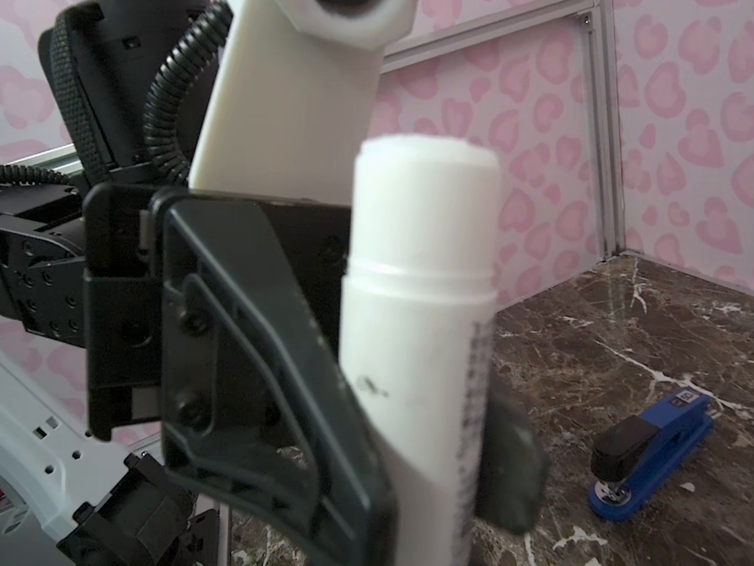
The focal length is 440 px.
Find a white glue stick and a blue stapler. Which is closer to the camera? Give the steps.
White glue stick: pixel (419, 293), depth ≈ 6.2 cm
Blue stapler: pixel (647, 444), depth ≈ 37.7 cm
Compare the depths: 6.2 < 37.7
Closer: white glue stick
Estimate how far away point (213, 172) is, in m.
0.12
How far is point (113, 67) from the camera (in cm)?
15.8
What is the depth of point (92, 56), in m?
0.16
